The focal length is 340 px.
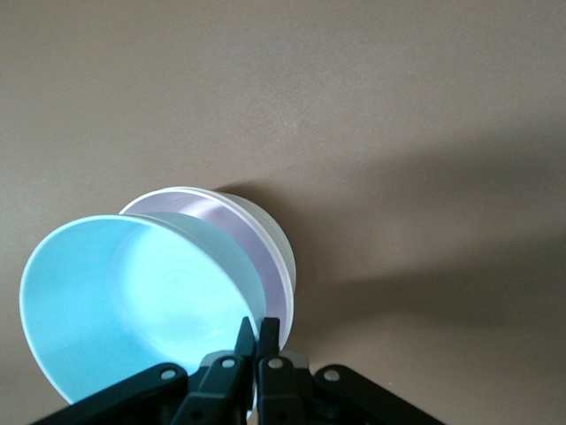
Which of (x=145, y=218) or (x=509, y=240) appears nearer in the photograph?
(x=145, y=218)

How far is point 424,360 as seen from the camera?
0.689 ft

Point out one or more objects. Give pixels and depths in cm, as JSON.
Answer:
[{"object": "pale pink bowl", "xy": [237, 223], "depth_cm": 21.6}, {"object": "white bowl", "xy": [285, 255], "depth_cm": 20.7}]

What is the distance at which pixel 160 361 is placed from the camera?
19.6 centimetres

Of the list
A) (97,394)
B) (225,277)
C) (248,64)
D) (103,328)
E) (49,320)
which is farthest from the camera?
(248,64)

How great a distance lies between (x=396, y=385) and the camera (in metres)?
0.22

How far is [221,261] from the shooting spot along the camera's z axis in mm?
139

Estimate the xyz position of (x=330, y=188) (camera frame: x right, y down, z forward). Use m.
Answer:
(0.027, -0.016, 0.207)

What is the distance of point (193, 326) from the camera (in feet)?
0.63

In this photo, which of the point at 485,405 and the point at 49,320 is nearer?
the point at 49,320

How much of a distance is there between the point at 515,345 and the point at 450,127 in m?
0.13

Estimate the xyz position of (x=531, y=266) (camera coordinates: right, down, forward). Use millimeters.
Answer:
(133, 28, 182)

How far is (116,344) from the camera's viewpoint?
18.7 centimetres

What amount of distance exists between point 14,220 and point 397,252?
1.038 ft

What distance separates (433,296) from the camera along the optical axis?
0.20 meters

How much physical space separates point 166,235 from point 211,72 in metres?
0.11

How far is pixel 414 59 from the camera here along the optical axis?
0.592ft

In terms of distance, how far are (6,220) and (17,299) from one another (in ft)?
0.24
